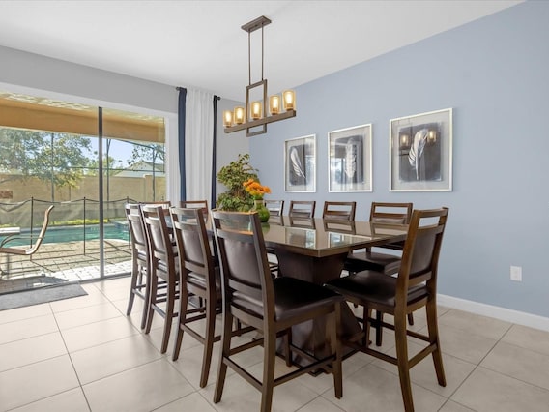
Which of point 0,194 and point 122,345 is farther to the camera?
point 0,194

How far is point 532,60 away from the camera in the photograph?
2.55m

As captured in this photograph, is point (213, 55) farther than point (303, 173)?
No

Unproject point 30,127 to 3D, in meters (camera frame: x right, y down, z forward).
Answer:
(-3.06, -0.99, 4.00)

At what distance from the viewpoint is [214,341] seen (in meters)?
1.84

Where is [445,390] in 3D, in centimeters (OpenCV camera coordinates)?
(94, 101, 172)

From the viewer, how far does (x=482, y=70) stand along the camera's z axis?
9.22ft

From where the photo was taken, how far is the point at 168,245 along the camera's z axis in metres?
2.14

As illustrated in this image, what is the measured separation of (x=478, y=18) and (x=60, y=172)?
4936 millimetres

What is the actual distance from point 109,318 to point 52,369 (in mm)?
843

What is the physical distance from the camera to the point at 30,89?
3519 millimetres

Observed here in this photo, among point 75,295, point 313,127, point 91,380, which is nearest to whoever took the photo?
point 91,380

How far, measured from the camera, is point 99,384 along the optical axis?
1828 millimetres

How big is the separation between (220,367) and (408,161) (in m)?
2.73

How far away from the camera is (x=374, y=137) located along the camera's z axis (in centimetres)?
366

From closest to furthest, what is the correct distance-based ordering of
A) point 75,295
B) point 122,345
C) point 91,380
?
point 91,380
point 122,345
point 75,295

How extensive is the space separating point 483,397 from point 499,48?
2.74 meters

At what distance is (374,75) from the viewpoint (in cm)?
364

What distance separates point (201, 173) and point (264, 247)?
3.72 m

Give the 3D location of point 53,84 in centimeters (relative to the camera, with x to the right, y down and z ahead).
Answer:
(-252, -139, 364)

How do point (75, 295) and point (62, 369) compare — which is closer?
point (62, 369)

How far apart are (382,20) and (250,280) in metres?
2.68

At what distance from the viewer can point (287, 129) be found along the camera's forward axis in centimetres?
481
